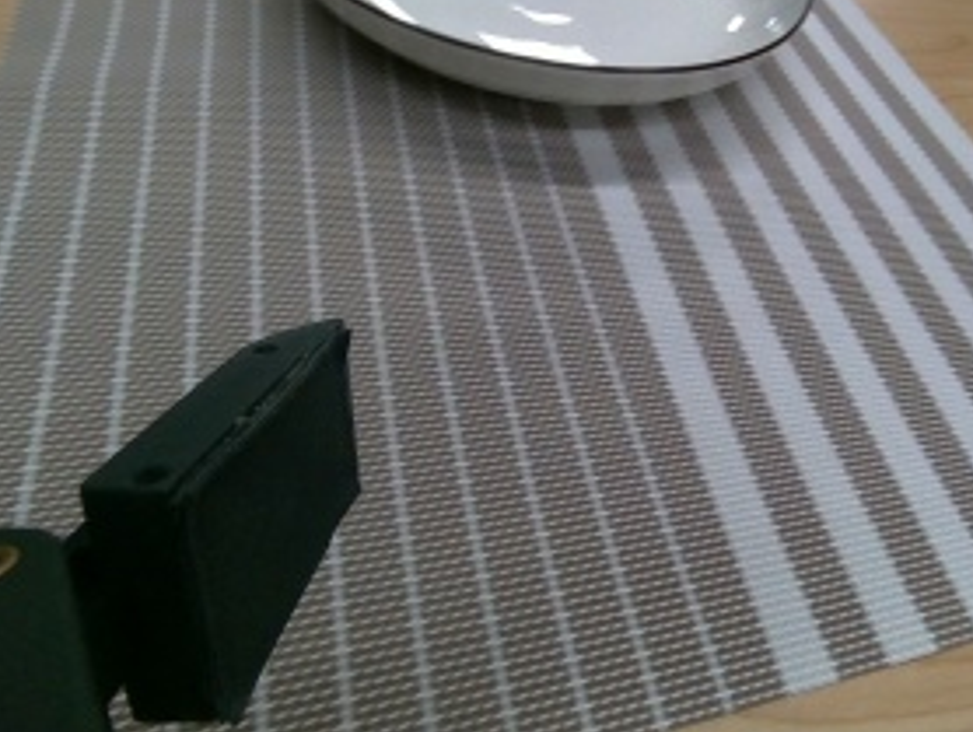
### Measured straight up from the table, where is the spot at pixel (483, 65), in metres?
0.024 meters

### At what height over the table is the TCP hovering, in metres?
0.054 meters

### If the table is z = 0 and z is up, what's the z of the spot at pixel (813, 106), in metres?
0.000 meters

